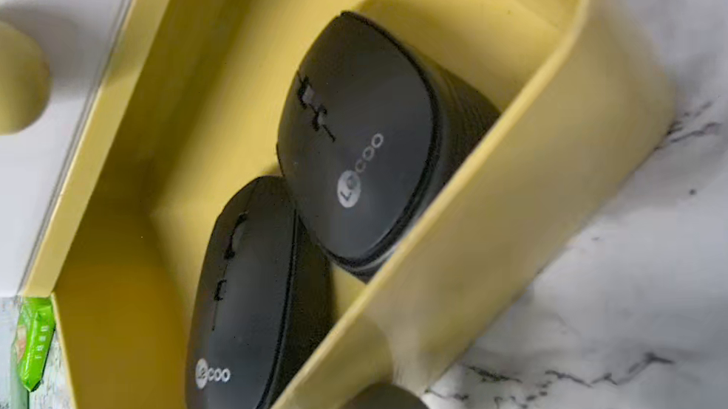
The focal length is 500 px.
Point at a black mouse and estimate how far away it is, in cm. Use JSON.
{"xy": [386, 120], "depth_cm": 12.5}
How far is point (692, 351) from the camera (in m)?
0.103
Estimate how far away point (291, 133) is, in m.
0.158
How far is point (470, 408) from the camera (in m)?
0.136
